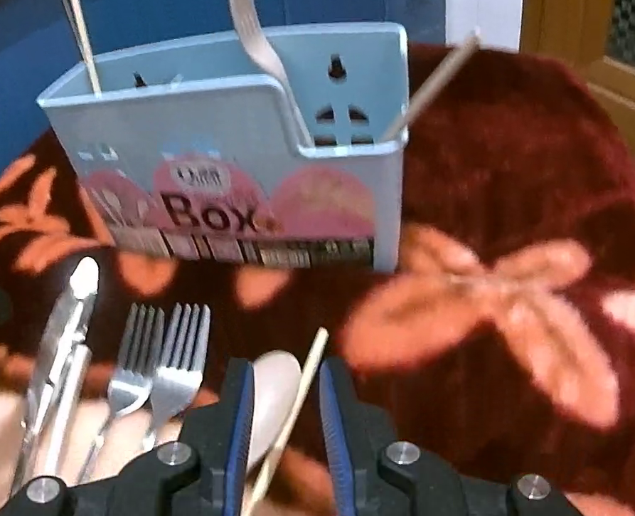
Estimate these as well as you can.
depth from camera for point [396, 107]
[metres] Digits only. 0.207
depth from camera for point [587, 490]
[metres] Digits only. 0.136
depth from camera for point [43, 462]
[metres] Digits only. 0.164
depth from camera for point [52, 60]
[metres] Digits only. 0.583
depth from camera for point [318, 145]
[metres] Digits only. 0.251
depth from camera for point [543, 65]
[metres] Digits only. 0.381
